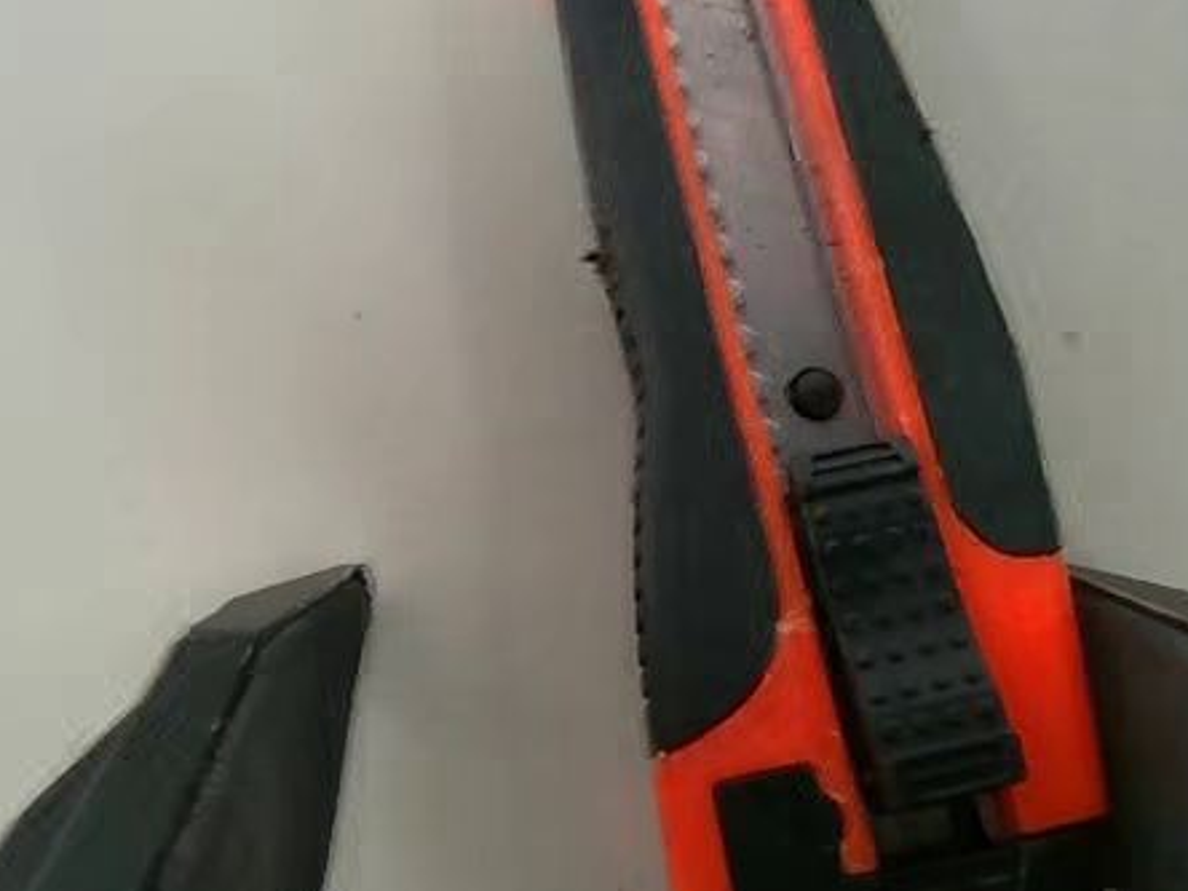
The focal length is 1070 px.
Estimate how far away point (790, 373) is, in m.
0.09
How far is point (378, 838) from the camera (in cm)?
9.5
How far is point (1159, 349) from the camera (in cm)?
10.3
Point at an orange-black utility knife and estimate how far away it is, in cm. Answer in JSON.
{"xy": [876, 774], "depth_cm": 8.1}
